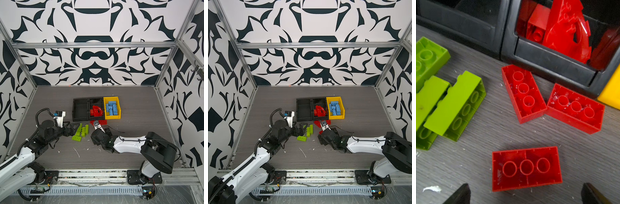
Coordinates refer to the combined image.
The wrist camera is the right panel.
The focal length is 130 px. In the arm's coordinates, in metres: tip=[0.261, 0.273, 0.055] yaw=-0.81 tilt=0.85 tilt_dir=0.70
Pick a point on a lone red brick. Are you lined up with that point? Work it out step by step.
Lone red brick: at (526, 169)
Where the gripper would land if lowered vertically: (524, 185)
Offset right in the image ≈ 0.003 m
Offset up in the image ≈ 0.013 m
Image right, in the arm's axes = (cos(yaw), sin(yaw)) = (cos(-0.81), sin(-0.81)) = (0.689, -0.724)
Image up, in the arm's axes = (-sin(yaw), cos(yaw)) = (0.724, 0.689)
Move = offset right × image right + offset up × image up = 0.003 × (0.689, -0.724) + 0.013 × (0.724, 0.689) = (0.011, 0.007) m
New position = tip + move = (0.261, 0.273) + (0.011, 0.007) = (0.272, 0.280) m
Distance to move = √(0.011² + 0.007²) = 0.013 m
Lined up (within 0.02 m)? 0.013 < 0.02, so yes
